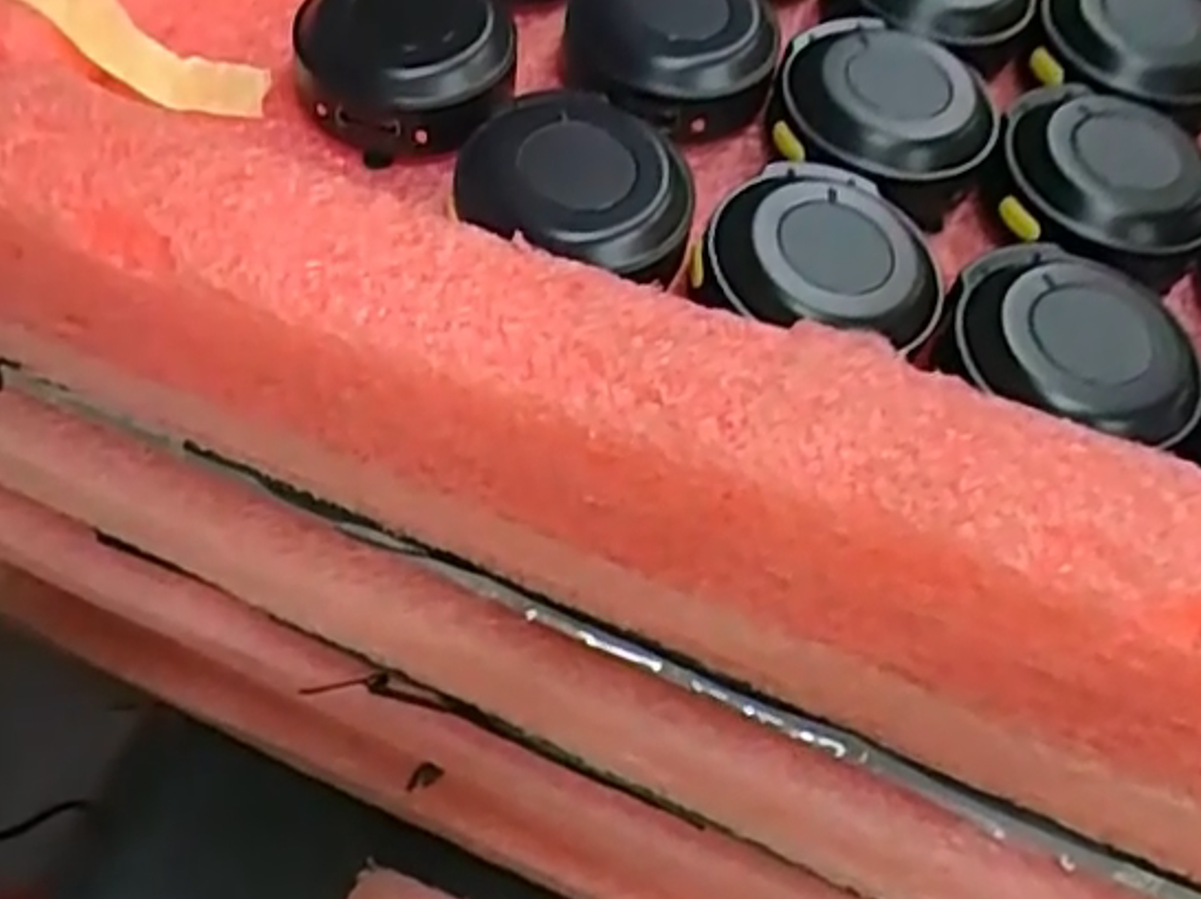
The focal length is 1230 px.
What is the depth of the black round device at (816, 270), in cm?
14.8
